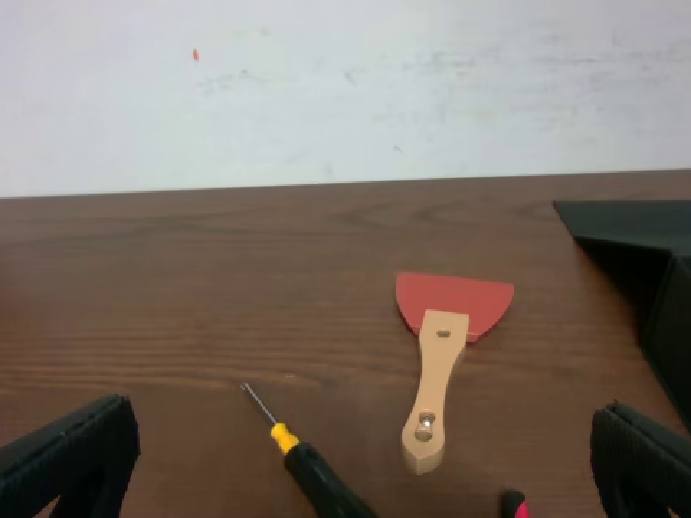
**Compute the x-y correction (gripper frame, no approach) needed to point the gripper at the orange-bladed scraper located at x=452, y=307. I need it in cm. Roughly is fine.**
7 cm right and 12 cm down.

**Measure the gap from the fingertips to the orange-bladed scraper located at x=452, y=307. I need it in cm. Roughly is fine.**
Approx. 28 cm.

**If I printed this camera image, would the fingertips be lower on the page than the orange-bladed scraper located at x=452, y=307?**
Yes.

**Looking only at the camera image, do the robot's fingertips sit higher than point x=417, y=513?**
Yes.

